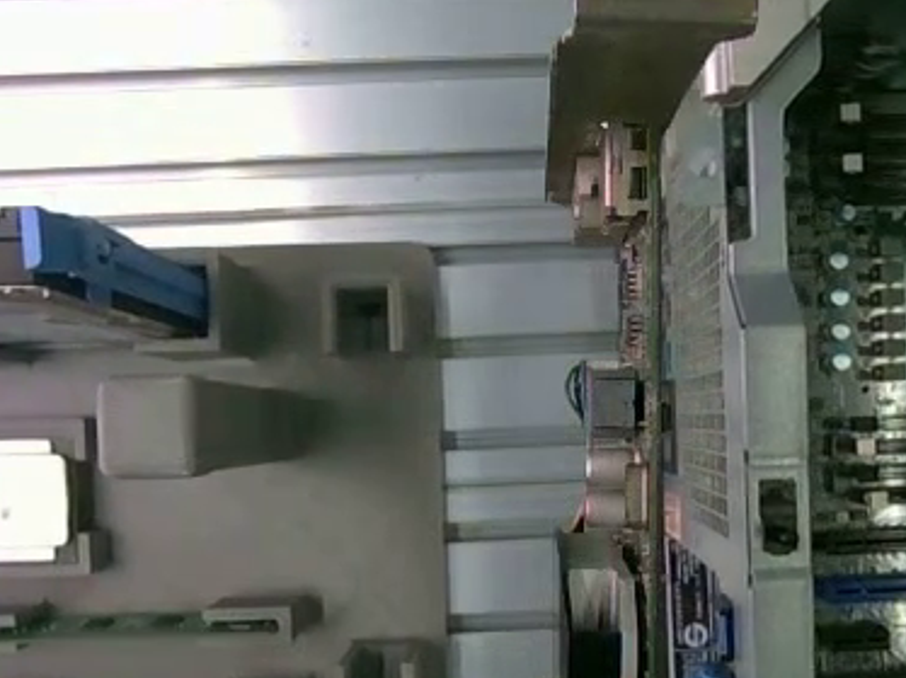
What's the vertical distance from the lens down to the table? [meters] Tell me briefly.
It's 0.409 m up.
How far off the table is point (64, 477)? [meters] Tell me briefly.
Its height is 0.023 m.
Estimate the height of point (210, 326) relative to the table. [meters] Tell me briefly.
It's 0.044 m up.
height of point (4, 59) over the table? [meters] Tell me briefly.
Its height is 0.000 m.
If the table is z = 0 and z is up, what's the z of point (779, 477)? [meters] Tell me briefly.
Its height is 0.164 m.
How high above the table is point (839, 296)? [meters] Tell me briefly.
Its height is 0.021 m.
